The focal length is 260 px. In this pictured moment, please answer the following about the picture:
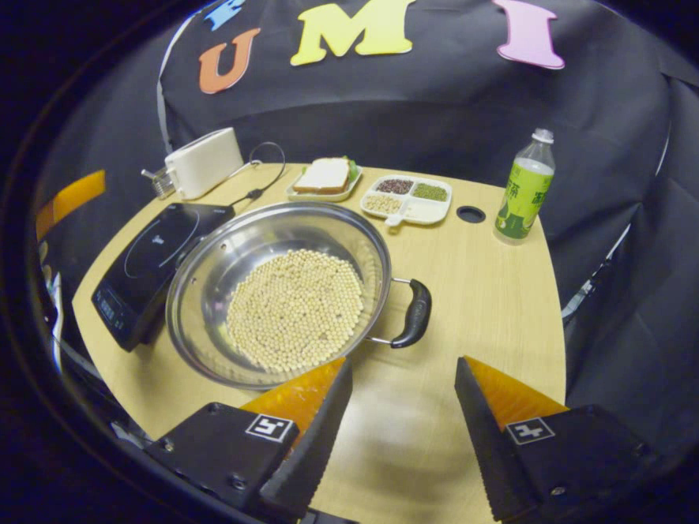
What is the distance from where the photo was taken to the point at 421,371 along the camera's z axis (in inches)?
9.72

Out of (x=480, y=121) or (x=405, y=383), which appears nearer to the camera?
(x=405, y=383)

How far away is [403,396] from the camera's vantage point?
0.751 feet

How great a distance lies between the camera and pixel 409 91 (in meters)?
0.504

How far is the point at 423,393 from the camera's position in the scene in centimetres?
22.7

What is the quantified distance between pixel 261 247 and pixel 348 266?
0.466ft

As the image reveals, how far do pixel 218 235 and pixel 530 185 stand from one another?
1.488 ft

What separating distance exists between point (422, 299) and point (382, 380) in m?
0.119

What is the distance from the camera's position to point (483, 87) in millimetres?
413

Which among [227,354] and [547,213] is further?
[547,213]

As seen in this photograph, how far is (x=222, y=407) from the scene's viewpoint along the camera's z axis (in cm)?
7.6

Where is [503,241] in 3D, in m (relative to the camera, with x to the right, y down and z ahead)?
(0.258, -0.042, 0.368)

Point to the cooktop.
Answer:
(151,270)

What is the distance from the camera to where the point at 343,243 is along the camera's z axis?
34.0 cm

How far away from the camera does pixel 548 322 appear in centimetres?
25.0

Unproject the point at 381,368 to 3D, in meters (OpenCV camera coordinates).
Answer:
(0.031, 0.134, 0.258)

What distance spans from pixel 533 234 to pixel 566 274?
0.572 metres

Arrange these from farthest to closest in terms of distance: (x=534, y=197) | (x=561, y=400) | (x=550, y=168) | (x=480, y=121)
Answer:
(x=480, y=121)
(x=534, y=197)
(x=550, y=168)
(x=561, y=400)

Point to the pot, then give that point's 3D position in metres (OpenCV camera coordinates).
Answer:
(276, 290), at (-0.101, 0.043, 0.332)
